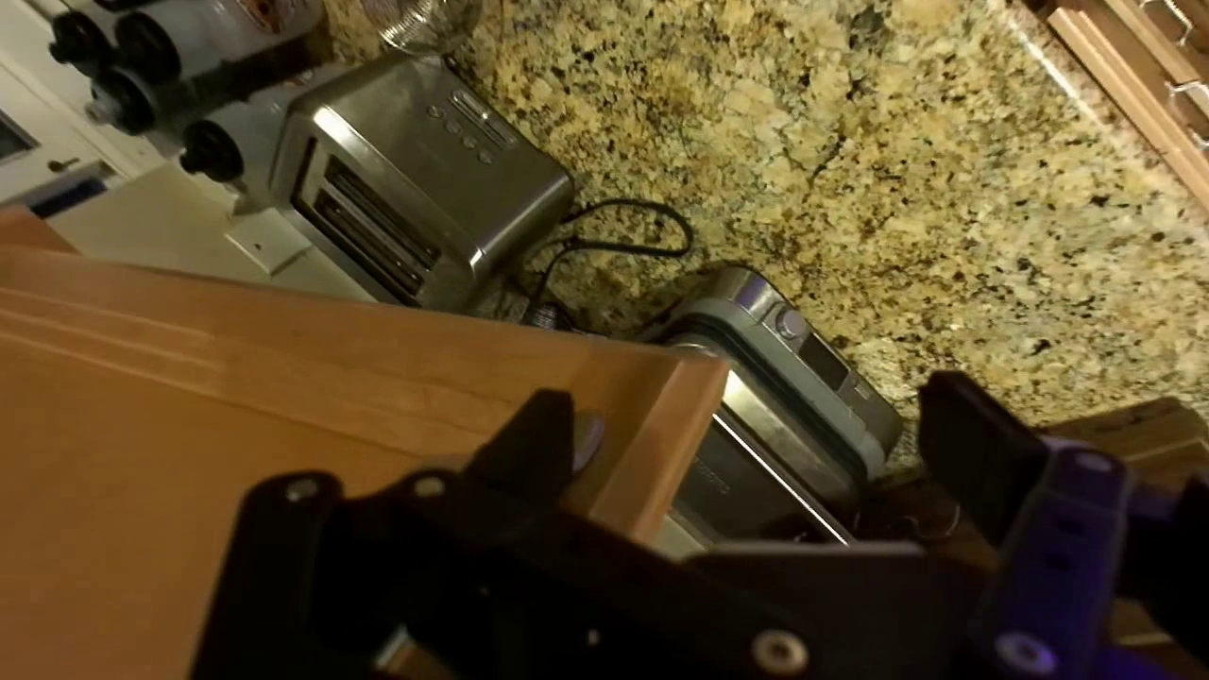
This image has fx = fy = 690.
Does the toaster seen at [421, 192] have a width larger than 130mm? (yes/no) Yes
